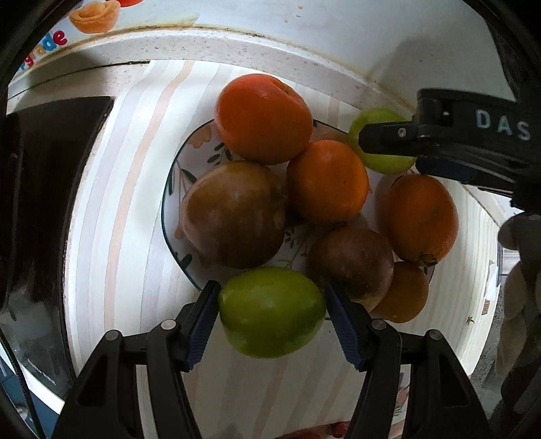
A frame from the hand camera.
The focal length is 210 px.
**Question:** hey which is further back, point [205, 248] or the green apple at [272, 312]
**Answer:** Point [205, 248].

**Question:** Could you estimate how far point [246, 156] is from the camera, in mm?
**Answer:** 117 mm.

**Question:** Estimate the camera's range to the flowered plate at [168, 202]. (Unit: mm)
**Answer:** 127 mm.

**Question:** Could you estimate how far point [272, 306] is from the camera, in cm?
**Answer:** 7.8 cm.

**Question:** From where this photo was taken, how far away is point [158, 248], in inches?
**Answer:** 5.9 in.

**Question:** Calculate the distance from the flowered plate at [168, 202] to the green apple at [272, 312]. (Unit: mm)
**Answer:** 100 mm.

